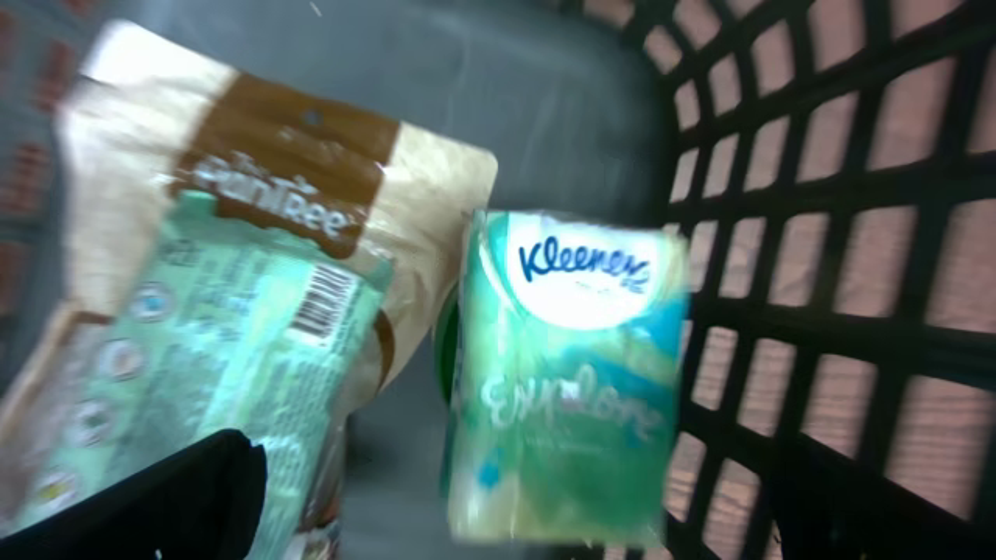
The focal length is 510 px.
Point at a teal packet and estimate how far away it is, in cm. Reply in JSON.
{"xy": [226, 352], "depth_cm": 16.4}
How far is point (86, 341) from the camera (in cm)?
16.5
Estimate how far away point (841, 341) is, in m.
0.12
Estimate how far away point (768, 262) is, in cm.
15.1
